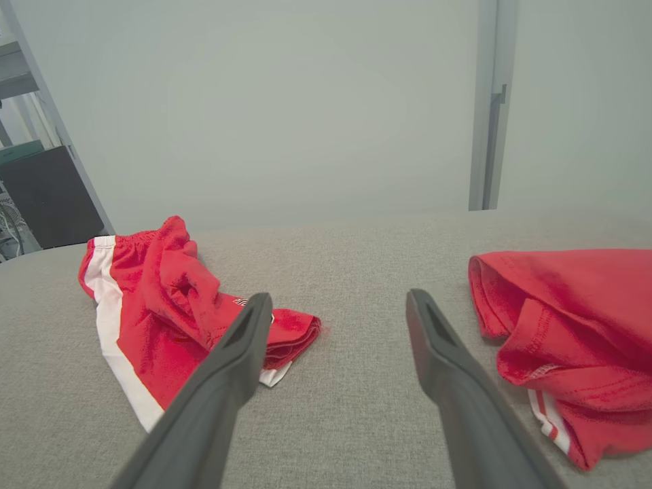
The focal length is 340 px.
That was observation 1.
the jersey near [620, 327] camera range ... 18 cm.
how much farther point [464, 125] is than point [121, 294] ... 37 cm.
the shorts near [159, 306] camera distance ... 27 cm.
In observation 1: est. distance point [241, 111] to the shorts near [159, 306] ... 61 cm.
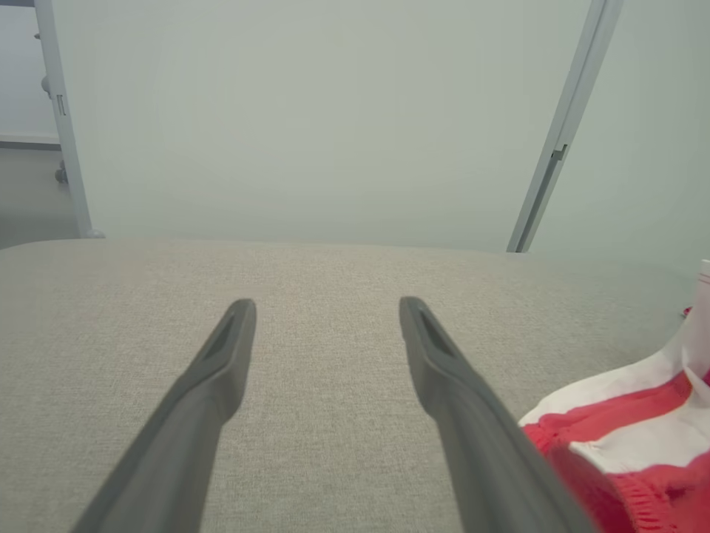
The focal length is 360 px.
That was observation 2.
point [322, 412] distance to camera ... 24 cm.
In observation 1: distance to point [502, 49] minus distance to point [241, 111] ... -12 cm.
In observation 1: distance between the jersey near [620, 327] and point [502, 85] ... 64 cm.
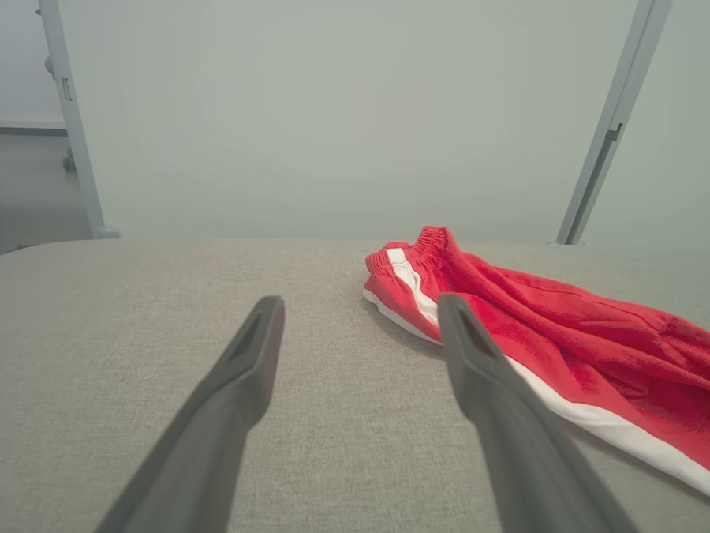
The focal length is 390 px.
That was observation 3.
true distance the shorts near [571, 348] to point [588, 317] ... 3 cm.
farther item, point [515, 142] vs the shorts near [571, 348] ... Point [515, 142].
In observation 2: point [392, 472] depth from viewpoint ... 21 cm.
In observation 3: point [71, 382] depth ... 25 cm.
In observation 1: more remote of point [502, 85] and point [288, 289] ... Point [502, 85].
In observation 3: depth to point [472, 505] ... 20 cm.
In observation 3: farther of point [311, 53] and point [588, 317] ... Point [311, 53].
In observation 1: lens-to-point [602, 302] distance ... 20 cm.
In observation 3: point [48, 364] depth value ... 27 cm.
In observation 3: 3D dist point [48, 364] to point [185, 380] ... 10 cm.
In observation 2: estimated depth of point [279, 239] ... 82 cm.
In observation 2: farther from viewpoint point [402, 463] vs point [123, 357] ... Point [123, 357].
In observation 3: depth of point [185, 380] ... 26 cm.
